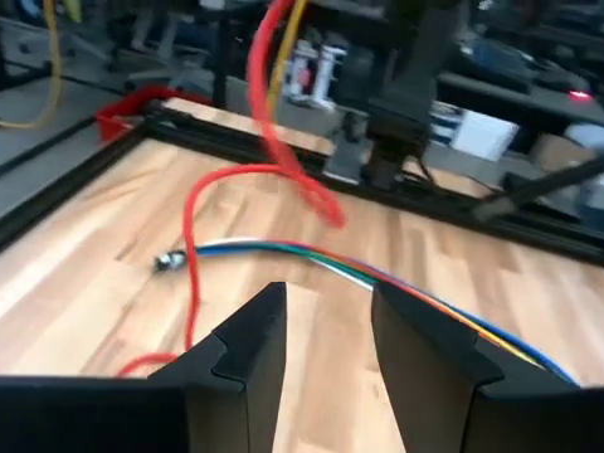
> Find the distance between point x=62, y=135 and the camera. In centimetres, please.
215.1
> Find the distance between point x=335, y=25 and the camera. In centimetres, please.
92.2
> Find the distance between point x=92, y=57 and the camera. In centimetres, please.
314.3
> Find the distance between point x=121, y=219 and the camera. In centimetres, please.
46.0
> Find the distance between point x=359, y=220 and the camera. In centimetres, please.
57.3
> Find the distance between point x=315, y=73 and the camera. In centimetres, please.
334.6
